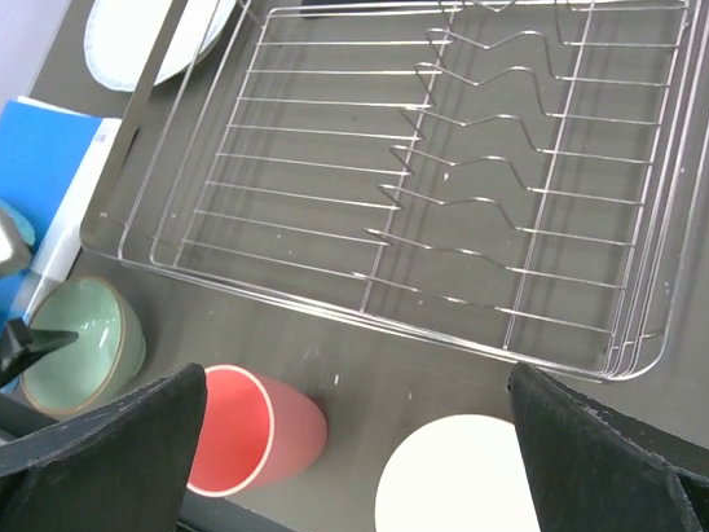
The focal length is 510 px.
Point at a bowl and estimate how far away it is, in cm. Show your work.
Location: (83, 374)
Opposite edges: (27, 399), (124, 302)
Apparent size = sqrt((124 - 27)^2 + (399 - 302)^2) = 137 px
Real size ≈ 12.2 cm
Distance = focal length * real size / apparent size = 510 * 12.2 / 137 = 45.4 cm
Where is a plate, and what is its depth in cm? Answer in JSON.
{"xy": [127, 18], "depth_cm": 57.5}
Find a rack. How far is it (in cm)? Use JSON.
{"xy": [463, 171], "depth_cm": 40.7}
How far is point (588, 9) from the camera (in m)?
0.404
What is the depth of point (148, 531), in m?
0.110
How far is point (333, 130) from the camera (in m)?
0.463
